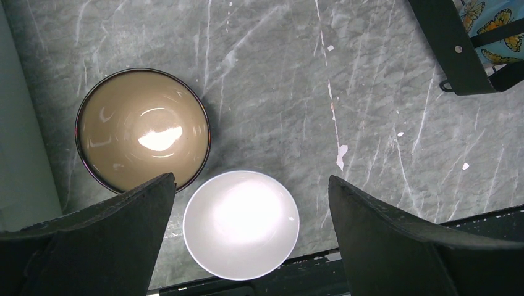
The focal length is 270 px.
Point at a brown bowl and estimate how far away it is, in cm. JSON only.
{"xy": [143, 134], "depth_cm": 29.5}
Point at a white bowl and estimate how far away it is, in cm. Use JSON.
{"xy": [241, 222], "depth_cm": 31.9}
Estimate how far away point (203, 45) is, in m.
0.307
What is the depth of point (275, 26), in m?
0.312
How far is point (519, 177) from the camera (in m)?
0.368
